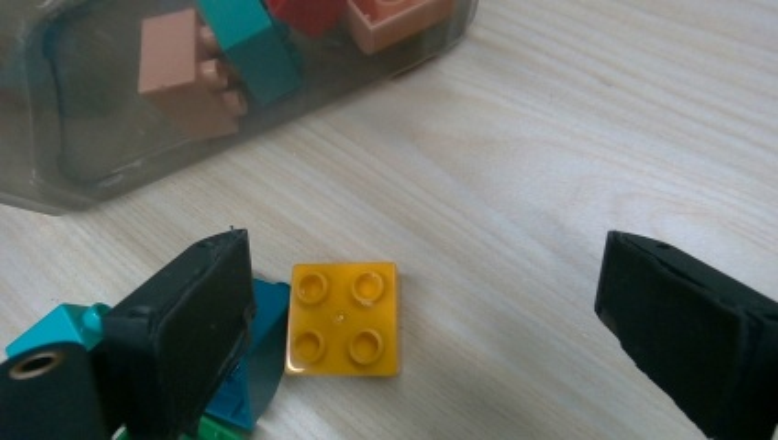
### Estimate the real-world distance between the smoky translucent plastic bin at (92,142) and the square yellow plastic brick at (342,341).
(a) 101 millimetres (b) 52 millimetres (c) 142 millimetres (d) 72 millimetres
(c)

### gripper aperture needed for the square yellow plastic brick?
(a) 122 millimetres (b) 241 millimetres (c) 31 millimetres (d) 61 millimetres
(c)

